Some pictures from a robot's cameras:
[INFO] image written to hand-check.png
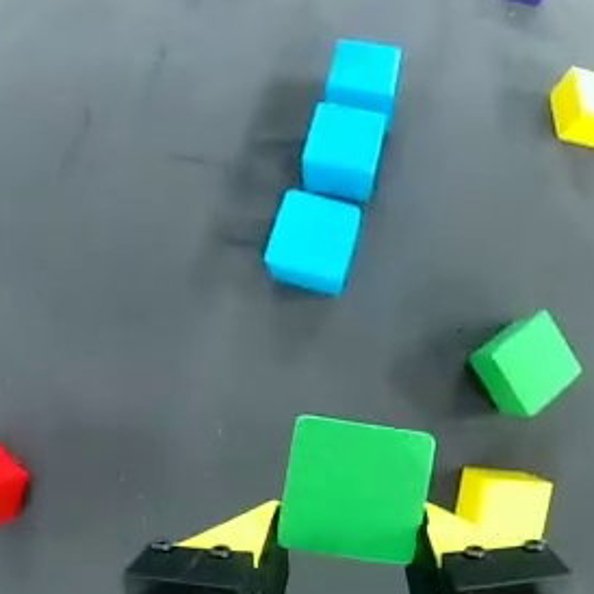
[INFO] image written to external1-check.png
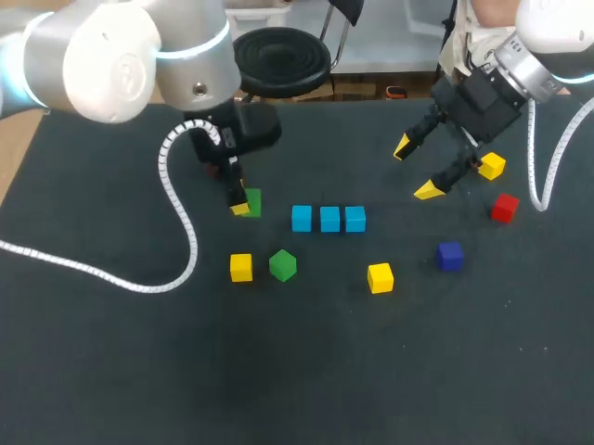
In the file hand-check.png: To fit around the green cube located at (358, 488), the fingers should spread 32 millimeters.
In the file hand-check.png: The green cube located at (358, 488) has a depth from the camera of 100 millimeters.
